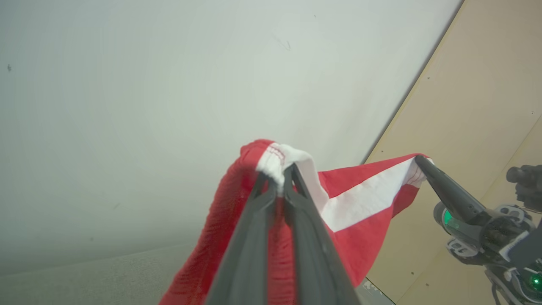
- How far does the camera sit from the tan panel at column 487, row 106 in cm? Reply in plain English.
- I'd estimate 68.7 cm.
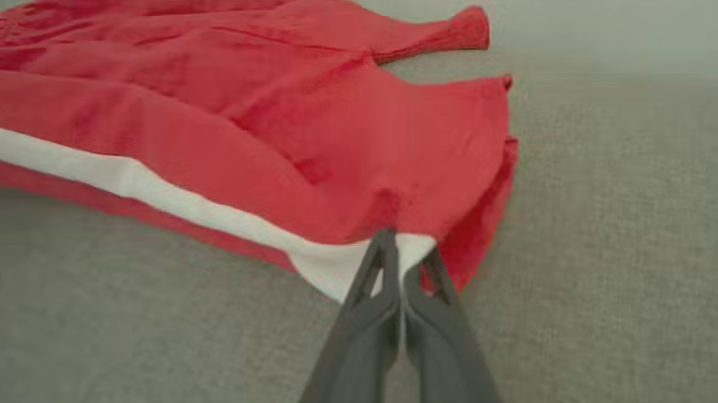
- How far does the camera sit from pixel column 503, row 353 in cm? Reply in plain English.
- I'd estimate 14.8 cm.
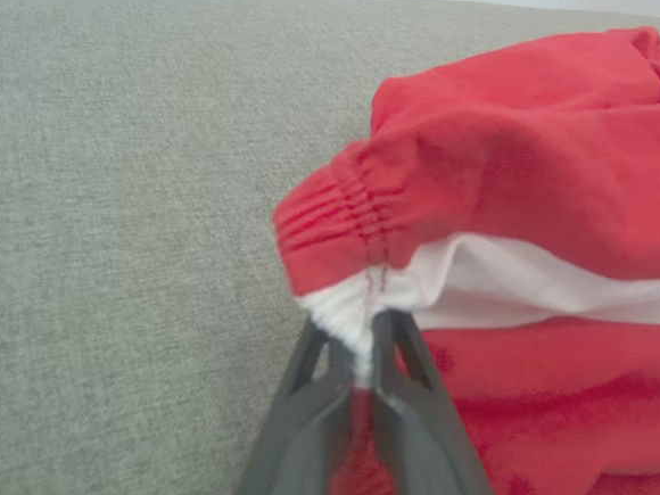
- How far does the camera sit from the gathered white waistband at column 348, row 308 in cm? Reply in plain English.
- I'd estimate 9.5 cm.
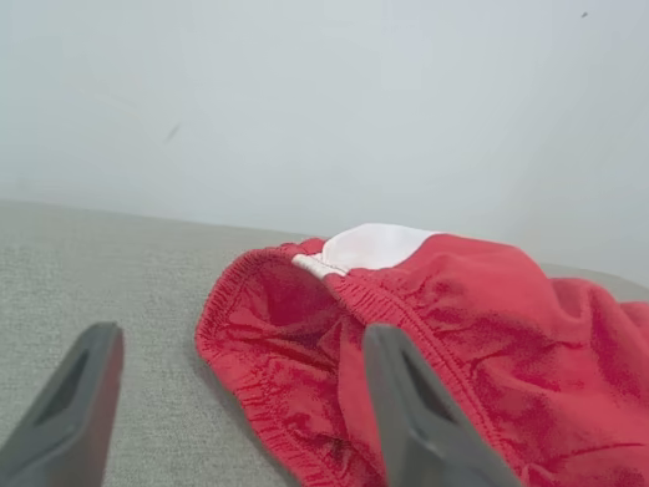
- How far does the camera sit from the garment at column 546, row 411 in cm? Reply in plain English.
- I'd estimate 21.5 cm.
